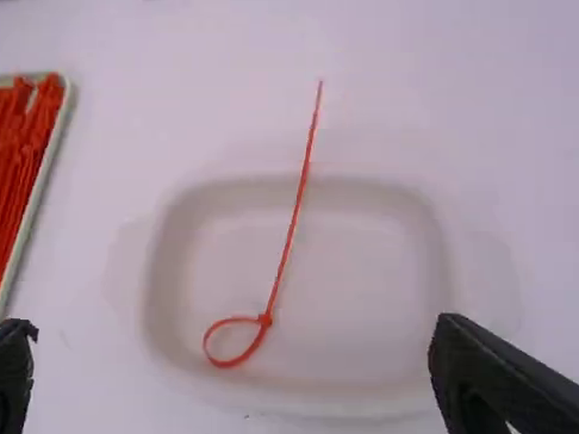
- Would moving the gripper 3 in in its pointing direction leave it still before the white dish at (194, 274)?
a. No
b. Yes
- b. Yes
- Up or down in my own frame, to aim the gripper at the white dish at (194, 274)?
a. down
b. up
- a. down
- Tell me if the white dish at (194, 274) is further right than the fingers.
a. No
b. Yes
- a. No
